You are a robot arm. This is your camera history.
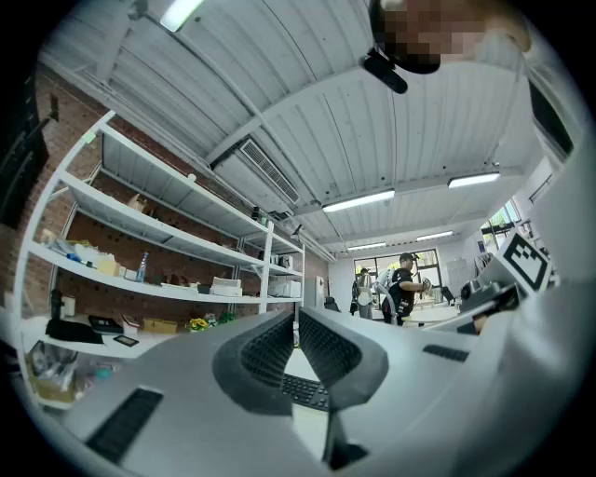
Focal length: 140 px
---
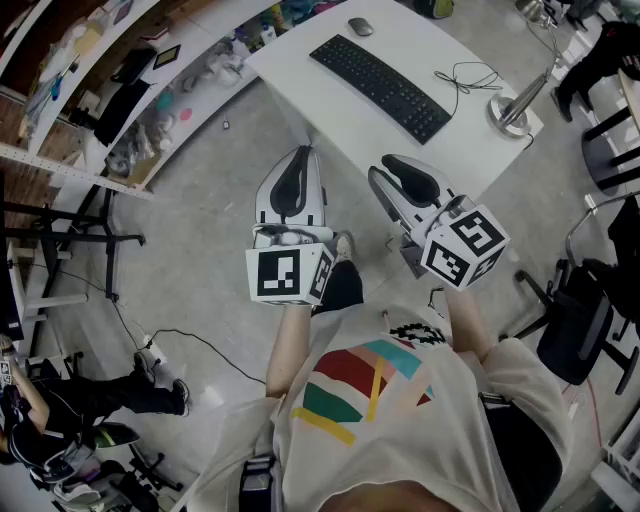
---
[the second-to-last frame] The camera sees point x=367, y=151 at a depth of 1.78 meters.
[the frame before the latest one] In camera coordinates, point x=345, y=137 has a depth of 1.62 meters.
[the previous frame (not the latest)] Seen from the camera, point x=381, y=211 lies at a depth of 3.21 meters.
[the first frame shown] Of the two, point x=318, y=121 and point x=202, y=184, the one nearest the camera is point x=318, y=121.
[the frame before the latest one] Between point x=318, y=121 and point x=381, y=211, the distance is 2.65 meters.
